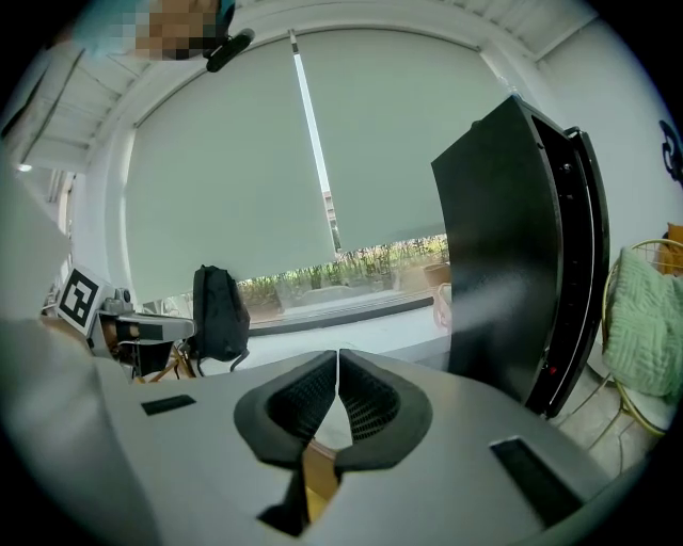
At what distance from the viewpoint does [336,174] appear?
0.673 metres

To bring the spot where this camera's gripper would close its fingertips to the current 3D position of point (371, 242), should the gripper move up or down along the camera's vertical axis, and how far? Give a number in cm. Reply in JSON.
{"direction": "up", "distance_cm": 17.2}

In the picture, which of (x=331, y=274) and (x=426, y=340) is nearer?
(x=426, y=340)

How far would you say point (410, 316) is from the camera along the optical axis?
0.782 metres

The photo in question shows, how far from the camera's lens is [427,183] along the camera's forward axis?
0.667 metres

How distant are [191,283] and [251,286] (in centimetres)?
38.9

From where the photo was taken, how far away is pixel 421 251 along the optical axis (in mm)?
937

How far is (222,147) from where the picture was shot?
2.160 ft

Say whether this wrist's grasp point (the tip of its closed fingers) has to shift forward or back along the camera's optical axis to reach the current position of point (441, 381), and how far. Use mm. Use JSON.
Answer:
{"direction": "back", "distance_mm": 49}

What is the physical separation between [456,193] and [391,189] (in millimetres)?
352

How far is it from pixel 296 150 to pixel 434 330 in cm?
105.9

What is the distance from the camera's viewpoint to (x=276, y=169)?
0.689m

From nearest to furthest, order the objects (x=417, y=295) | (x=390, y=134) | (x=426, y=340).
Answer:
(x=426, y=340) < (x=390, y=134) < (x=417, y=295)

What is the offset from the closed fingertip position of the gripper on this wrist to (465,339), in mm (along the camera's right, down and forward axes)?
(437, 189, 330)

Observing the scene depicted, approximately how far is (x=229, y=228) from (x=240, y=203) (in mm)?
146

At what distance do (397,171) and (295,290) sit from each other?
2.875 ft

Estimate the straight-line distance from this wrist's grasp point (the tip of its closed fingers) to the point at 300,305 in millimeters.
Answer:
943

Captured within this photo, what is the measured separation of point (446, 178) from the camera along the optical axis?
15.43 inches

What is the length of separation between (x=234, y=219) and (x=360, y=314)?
2.763ft

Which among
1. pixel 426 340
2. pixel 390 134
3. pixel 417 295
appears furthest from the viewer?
pixel 417 295

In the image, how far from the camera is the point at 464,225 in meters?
0.377

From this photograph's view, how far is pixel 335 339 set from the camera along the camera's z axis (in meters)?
0.731

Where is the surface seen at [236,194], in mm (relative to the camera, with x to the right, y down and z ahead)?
(-536, -386, 708)

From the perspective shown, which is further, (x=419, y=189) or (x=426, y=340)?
(x=419, y=189)

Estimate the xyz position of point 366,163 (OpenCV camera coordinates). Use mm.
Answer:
(126, -488, 661)

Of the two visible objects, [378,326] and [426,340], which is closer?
[426,340]

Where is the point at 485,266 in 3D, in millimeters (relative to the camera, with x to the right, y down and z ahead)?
(378, -7, 332)
